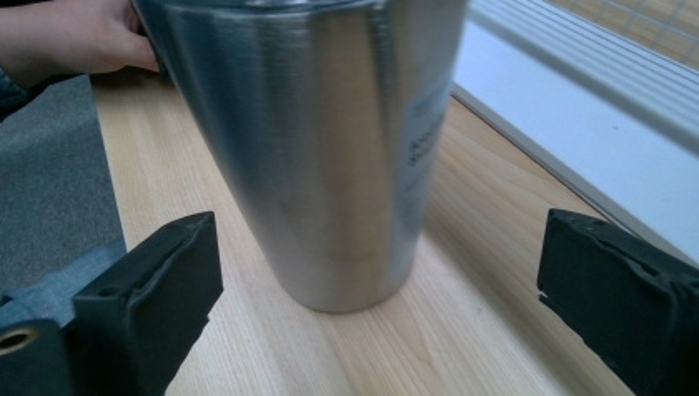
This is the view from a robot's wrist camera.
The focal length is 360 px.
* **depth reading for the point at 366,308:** 19.3cm
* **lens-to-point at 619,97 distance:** 25.6cm
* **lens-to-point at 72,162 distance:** 118.4cm
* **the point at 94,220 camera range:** 104.7cm
